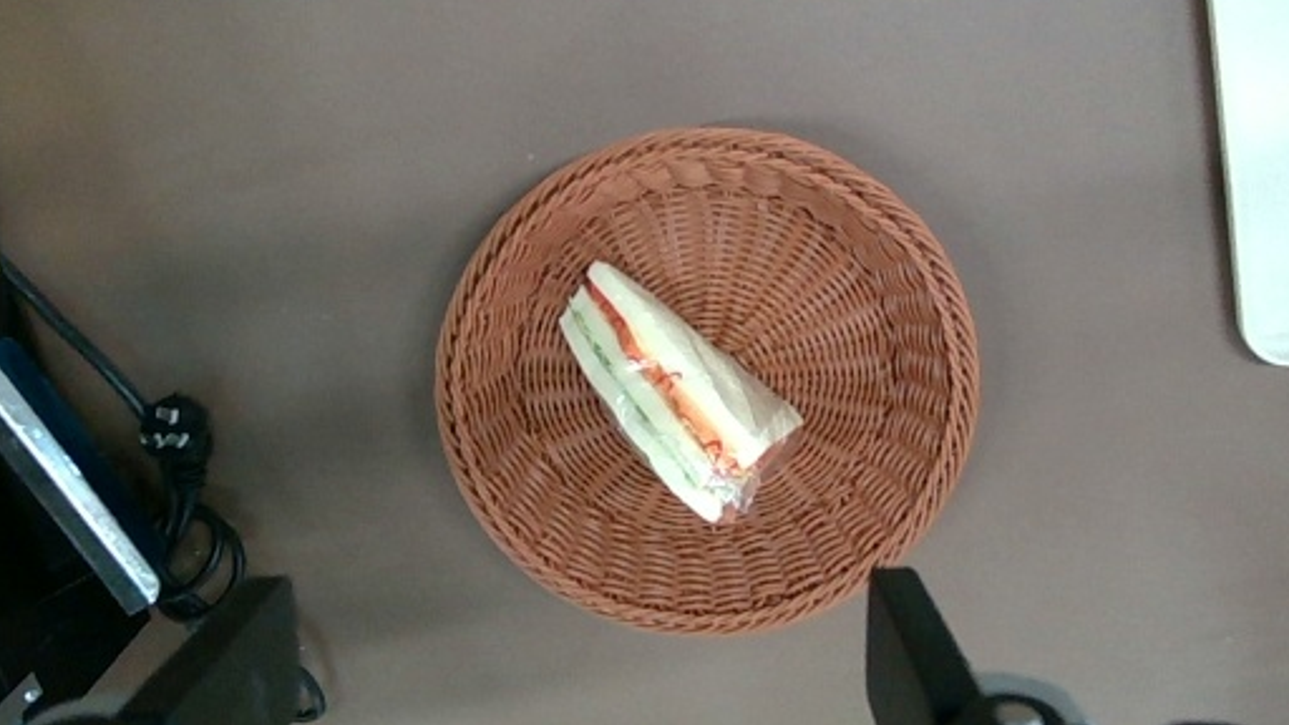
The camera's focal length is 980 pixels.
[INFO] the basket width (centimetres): 29.2
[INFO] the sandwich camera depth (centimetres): 48.8
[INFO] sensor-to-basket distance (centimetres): 56.0
